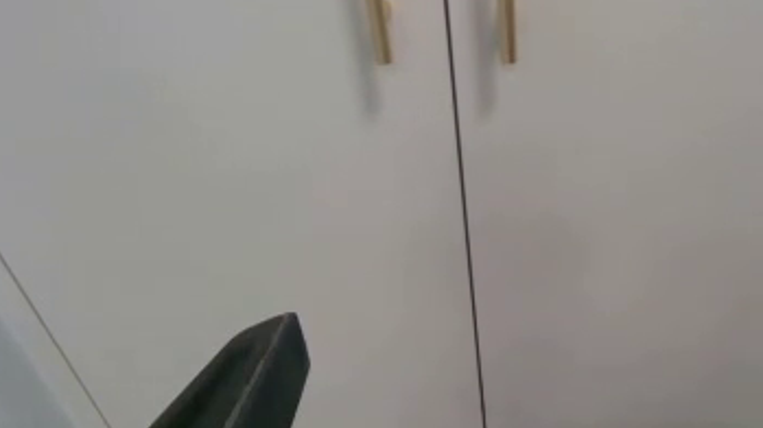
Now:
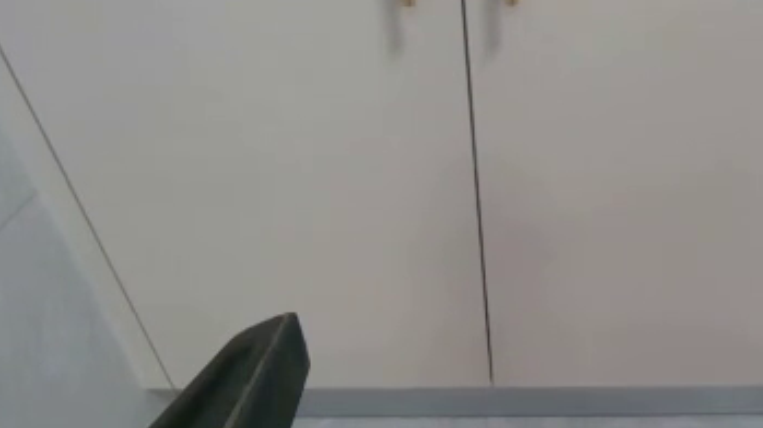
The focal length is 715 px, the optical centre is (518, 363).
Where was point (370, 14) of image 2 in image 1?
[339, 71]
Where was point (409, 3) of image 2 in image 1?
[385, 60]
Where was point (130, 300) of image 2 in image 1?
[76, 379]
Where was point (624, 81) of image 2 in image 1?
[641, 147]
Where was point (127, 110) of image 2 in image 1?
[58, 178]
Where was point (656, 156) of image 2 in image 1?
[678, 228]
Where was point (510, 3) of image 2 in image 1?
[506, 61]
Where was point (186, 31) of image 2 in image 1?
[121, 91]
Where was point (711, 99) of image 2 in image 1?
[744, 166]
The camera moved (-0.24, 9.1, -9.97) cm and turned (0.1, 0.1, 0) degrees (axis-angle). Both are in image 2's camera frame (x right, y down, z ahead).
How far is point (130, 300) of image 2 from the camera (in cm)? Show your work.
Match in image 1: (76, 379)
Lens distortion: small
Without the rotation = (76, 379) rotated by (-0.1, -0.1, 0) degrees = (74, 380)
Shift in y = 380 - 300 = 80 px
Pixels from centre = 380 - 363 = 17 px
Depth = (focal length * move down - pixels from centre * move ahead) / shift = (715 * 9.1 - 17 * (-9.97)) / 80 = (6506.5 - (-169.49)) / 80 = 6675.99 / 80 = 83.4 cm
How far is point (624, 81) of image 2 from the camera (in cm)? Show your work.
Match in image 1: (641, 147)
Lens distortion: small
Without the rotation = (641, 147) rotated by (-0.1, -0.1, 0) degrees = (640, 148)
Shift in y = 148 - 81 = 67 px
Pixels from centre = 148 - 363 = -215 px
Depth = (focal length * move down - pixels from centre * move ahead) / shift = (715 * 9.1 - (-215) * (-9.97)) / 67 = (6506.5 - 2143.55) / 67 = 4362.95 / 67 = 65.1 cm
